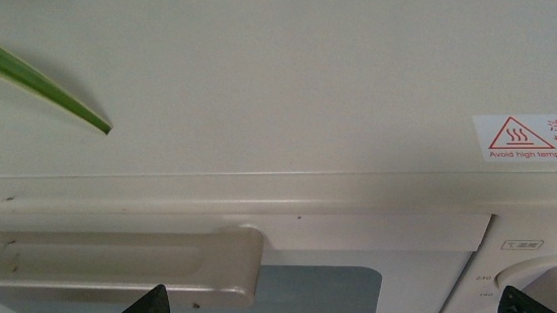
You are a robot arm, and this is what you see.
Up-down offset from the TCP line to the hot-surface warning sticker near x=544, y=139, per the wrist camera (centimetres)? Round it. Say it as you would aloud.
two centimetres up
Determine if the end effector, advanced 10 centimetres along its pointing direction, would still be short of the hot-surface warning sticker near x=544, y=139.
no
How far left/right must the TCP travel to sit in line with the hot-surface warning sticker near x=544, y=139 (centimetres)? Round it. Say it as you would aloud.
eight centimetres right
